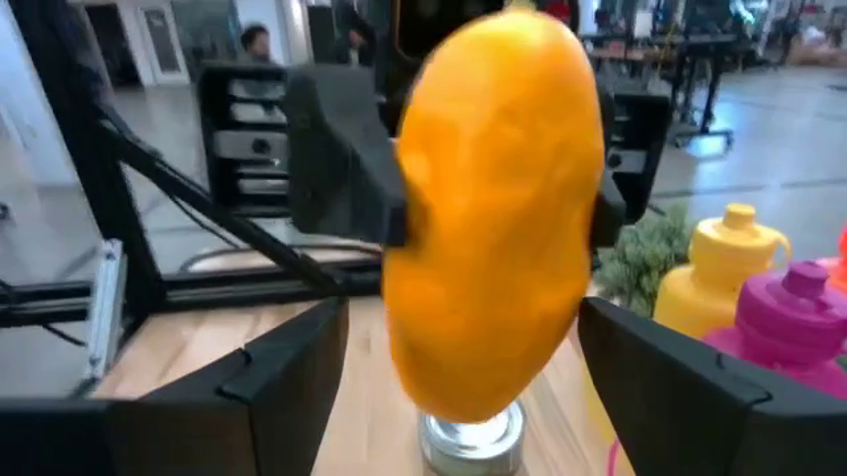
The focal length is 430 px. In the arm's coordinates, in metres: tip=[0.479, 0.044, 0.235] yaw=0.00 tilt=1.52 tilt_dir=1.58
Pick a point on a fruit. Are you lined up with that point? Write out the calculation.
Fruit: at (490, 226)
Going straight down, the gripper lands at: (465, 313)
Gap right in the image ≈ 0.005 m
Gap up in the image ≈ -0.011 m, after correcting for the viewing angle (in raw pixels, the point is above the landing spot)
Image right, in the arm's axes = (cos(yaw), sin(yaw)) = (cos(0.00), sin(0.00)) = (1.000, 0.000)
Image up, in the arm's axes = (-sin(yaw), cos(yaw)) = (0.000, 1.000)
Move = gap right * image right + gap up * image up = 0.005 * (1.000, 0.000) + (-0.011) * (0.000, 1.000) = (0.005, -0.011) m
Goal = tip + move = (0.479, 0.044) + (0.005, -0.011) = (0.484, 0.033) m
Distance to move = sqrt(0.005^2 + (-0.011)^2) = 0.012 m
Lined up (within 0.02 m)? 0.012 < 0.02, so yes
